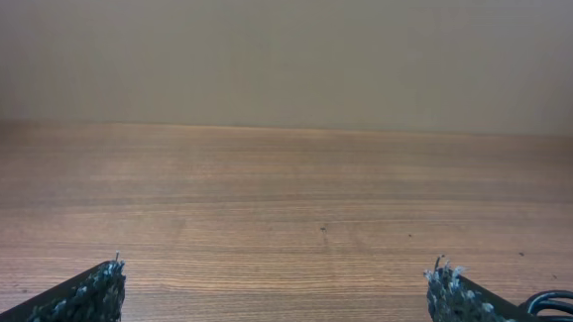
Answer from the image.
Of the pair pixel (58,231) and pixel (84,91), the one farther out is pixel (84,91).
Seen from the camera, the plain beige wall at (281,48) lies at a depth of 560 millimeters.
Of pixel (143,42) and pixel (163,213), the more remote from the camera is pixel (143,42).
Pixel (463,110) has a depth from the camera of 636 millimeters.
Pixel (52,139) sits 532 millimeters from the camera.
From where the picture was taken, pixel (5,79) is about 557 millimeters away.
